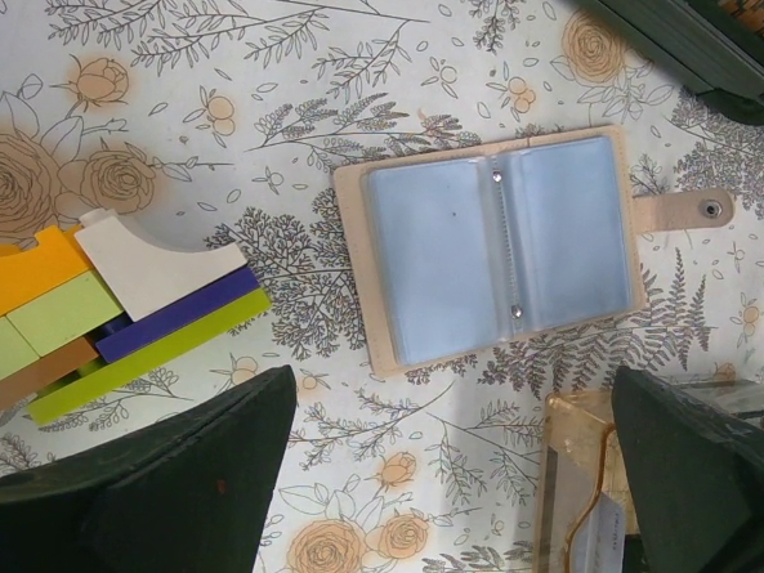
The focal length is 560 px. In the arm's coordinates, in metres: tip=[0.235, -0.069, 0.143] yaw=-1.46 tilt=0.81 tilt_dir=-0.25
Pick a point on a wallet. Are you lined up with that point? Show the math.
Wallet: at (491, 228)
Going straight down, the gripper lands at: (369, 318)
Error right in the image ≈ 0.061 m
Error up in the image ≈ 0.044 m
Image right, in the arm's axes = (cos(yaw), sin(yaw)) = (cos(-1.46), sin(-1.46)) = (0.111, -0.994)
Image up, in the arm's axes = (-sin(yaw), cos(yaw)) = (0.994, 0.111)
Move = error right × image right + error up × image up = 0.061 × (0.111, -0.994) + 0.044 × (0.994, 0.111) = (0.051, -0.056) m
New position = tip + move = (0.235, -0.069) + (0.051, -0.056) = (0.286, -0.125) m
Distance to move = √(0.051² + (-0.056)²) = 0.076 m
Lined up (within 0.02 m)? 0.076 ≥ 0.02, so no
